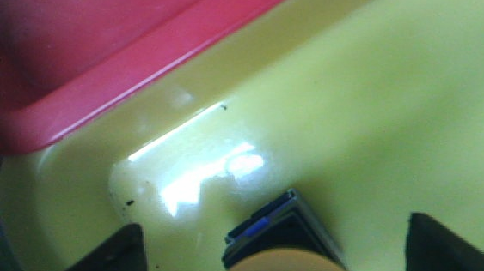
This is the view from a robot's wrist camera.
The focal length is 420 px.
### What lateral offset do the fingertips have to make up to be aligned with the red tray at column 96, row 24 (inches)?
The lateral shift required before the jaws line up with the red tray at column 96, row 24 is 2.8 in left.

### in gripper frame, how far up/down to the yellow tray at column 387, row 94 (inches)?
The TCP, moving up or down in the gripper's frame to center on the yellow tray at column 387, row 94, needs to go 1.1 in up.

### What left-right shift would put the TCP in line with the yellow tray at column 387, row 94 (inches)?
Measured sideways from the fingers, the position of the yellow tray at column 387, row 94 is 1.6 in right.

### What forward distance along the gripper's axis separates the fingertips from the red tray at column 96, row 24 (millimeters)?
Ignoring sideways offset, the red tray at column 96, row 24 is ahead of the fingertips along the tool axis by 71 mm.

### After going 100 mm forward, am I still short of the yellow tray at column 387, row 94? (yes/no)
no

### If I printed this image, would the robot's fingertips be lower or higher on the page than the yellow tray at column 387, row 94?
The robot's fingertips are lower in the image.

